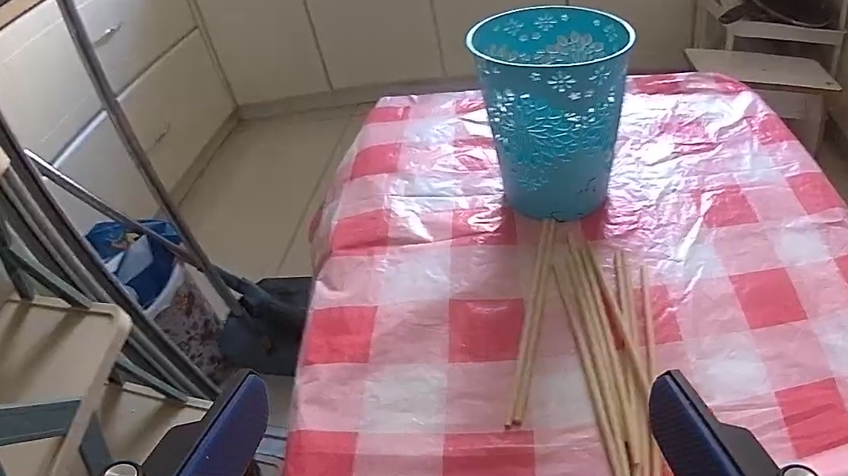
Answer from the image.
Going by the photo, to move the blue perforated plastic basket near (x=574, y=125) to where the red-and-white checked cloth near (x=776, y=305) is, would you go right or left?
right
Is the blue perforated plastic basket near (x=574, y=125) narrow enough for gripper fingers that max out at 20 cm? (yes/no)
yes
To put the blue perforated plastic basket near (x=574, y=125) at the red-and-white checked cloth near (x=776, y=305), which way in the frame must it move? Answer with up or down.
down
